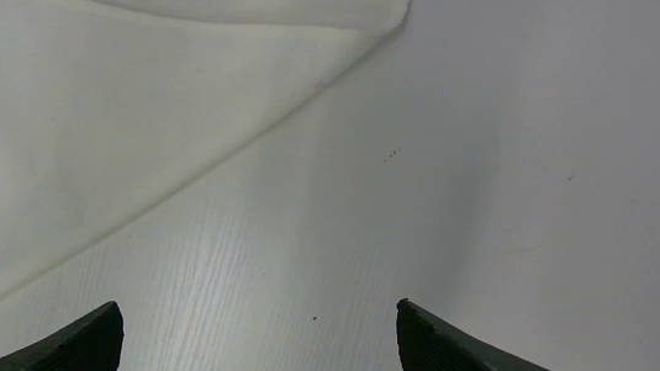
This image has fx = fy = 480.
how far is the hand from the white napkin at (38, 115) at the finger tips
Give it in cm. Reply in plain English.

It measures 32.3 cm.

